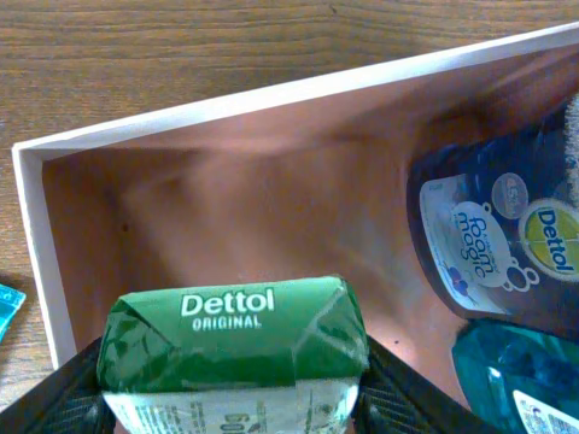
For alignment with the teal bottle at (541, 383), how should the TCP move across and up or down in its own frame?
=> 4.3 inches right / 1.6 inches down
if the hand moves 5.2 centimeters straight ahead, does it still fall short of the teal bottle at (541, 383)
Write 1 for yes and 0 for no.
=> 0
